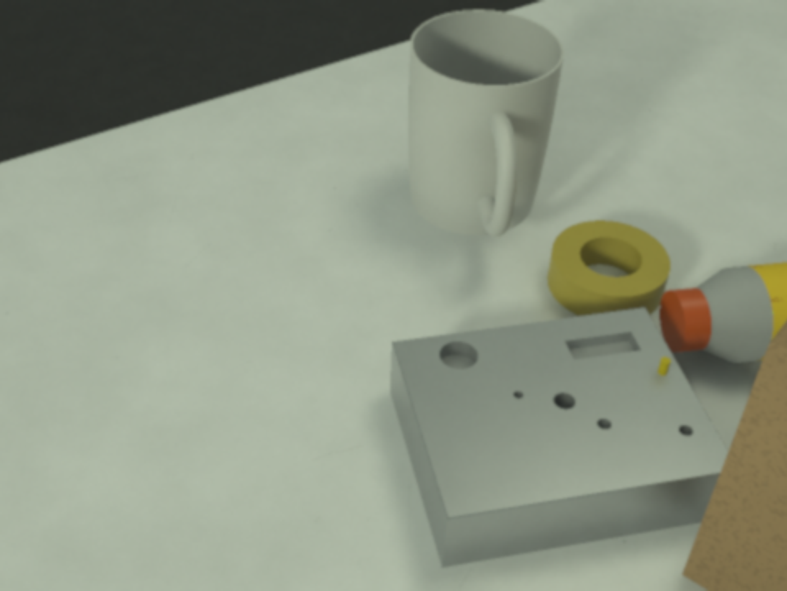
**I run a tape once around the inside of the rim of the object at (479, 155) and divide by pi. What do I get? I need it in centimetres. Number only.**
7.7

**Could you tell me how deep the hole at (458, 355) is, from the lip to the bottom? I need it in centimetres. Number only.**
0.8

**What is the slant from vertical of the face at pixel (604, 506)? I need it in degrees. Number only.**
0

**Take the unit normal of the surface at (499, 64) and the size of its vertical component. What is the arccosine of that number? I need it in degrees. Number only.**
89

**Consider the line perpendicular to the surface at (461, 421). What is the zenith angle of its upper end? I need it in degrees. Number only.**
0

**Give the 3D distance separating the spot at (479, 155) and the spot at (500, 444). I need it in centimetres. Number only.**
17.5

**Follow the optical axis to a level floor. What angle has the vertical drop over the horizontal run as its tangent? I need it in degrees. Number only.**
42

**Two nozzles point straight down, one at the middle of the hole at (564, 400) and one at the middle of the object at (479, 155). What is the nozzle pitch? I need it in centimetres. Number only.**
19.0

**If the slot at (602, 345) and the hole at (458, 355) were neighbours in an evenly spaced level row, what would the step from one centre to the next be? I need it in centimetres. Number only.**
6.6

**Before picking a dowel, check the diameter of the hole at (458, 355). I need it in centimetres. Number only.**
1.7

